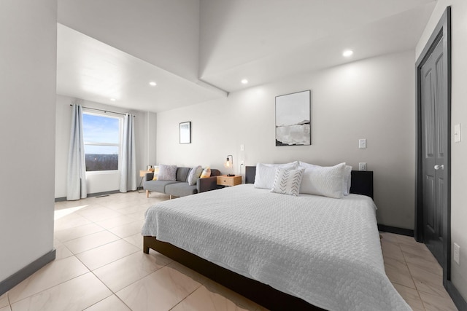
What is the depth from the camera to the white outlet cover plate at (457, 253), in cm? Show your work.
Edges: (457, 243), (456, 263)
Physical size across the view ≈ 14.0 cm
Apparent size = √((457 − 456)² + (263 − 243)²) = 20 px
Focal length ≈ 200 px
Depth = focal length × physical size ÷ apparent size = 200 × 14.0 ÷ 20 = 140.0 cm
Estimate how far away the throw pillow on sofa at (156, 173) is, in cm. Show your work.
Edges: (157, 165), (155, 180)
Physical size across the view ≈ 37.8 cm
Apparent size = √((157 − 155)² + (180 − 165)²) = 15 px
Depth = focal length × physical size ÷ apparent size = 200 × 37.8 ÷ 15 = 504.0 cm
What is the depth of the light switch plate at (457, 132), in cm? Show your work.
Edges: (457, 124), (457, 142)
Physical size across the view ≈ 12.8 cm
Apparent size = 142 − 124 = 18 px
Depth = focal length × physical size ÷ apparent size = 200 × 12.8 ÷ 18 = 142.2 cm
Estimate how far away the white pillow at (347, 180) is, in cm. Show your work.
Edges: (348, 165), (346, 195)
Physical size across the view ≈ 40.2 cm
Apparent size = √((348 − 346)² + (195 − 165)²) = 30 px
Depth = focal length × physical size ÷ apparent size = 200 × 40.2 ÷ 30 = 268.0 cm
